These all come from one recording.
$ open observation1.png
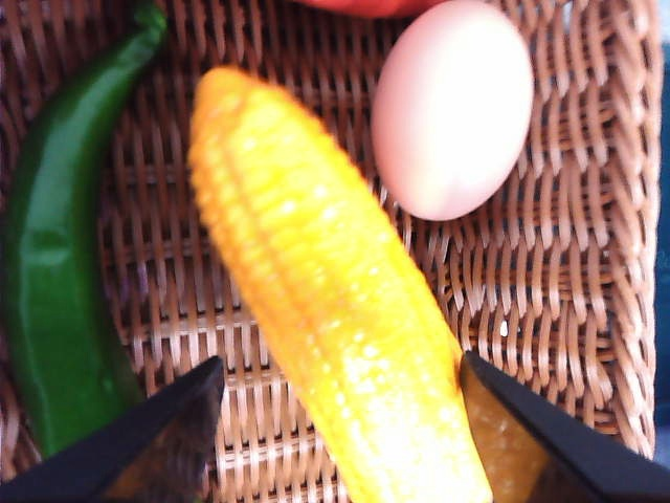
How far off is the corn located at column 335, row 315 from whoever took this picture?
About 108 millimeters

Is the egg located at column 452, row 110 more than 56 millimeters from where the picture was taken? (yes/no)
Yes

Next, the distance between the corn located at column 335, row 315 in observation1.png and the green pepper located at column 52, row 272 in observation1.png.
About 67 millimeters

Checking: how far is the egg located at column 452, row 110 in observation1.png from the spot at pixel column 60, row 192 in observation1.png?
About 101 millimeters

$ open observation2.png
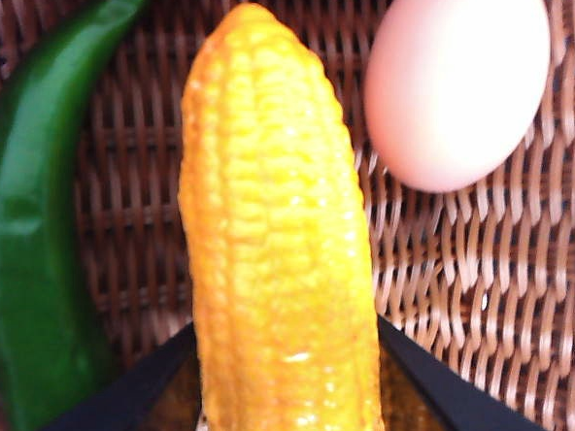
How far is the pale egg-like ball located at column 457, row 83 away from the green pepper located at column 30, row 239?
About 105 millimeters

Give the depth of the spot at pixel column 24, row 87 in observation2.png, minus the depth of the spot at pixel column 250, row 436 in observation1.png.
-59 millimeters

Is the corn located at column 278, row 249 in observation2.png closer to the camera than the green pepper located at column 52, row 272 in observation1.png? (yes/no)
Yes

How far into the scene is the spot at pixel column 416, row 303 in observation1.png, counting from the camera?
About 114 millimeters

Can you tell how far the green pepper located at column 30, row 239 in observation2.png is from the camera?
About 97 millimeters

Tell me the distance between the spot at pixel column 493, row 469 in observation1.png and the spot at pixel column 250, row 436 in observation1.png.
About 86 millimeters

